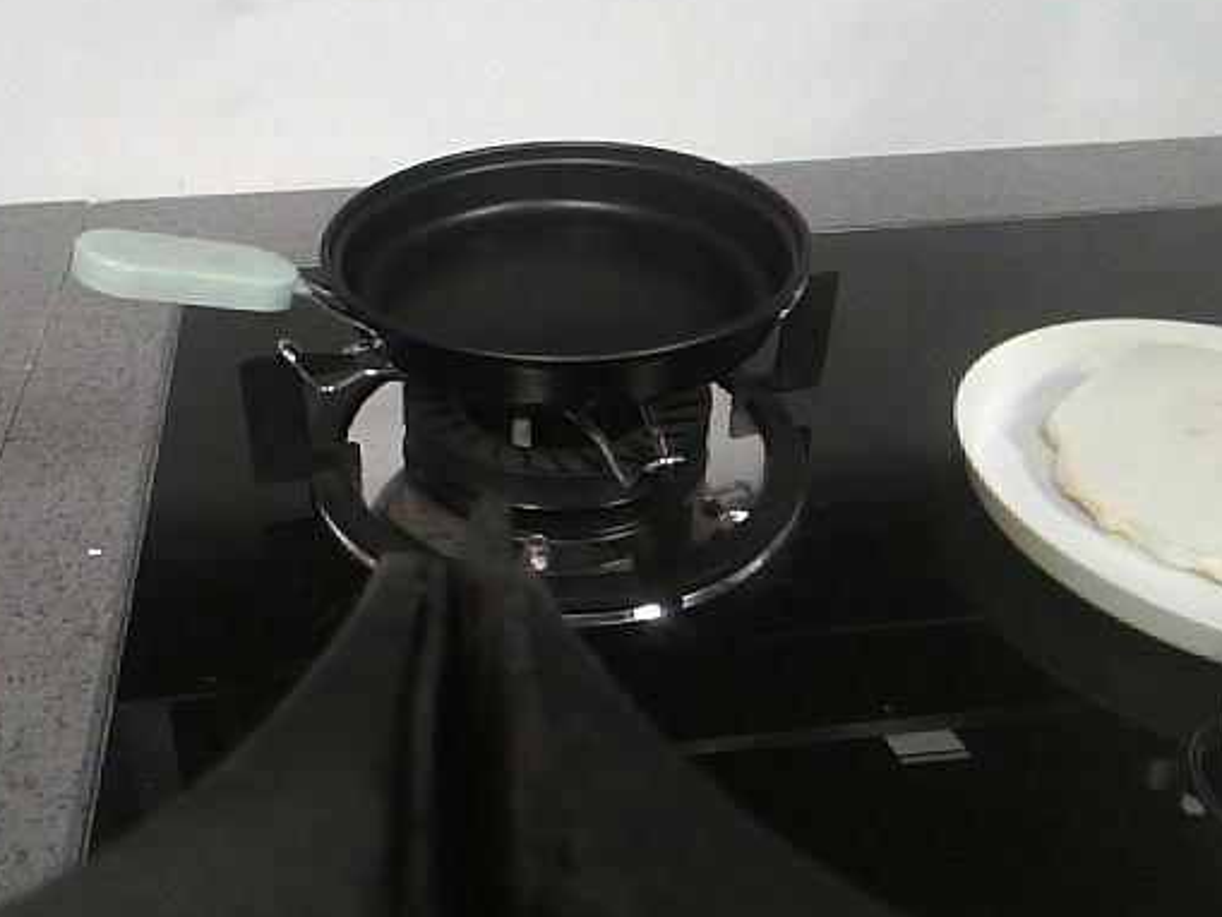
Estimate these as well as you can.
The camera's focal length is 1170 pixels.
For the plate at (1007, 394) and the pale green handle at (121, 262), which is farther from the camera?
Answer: the plate
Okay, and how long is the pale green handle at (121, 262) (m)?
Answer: about 0.064 m
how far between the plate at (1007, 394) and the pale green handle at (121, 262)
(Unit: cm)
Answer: about 32.3 cm
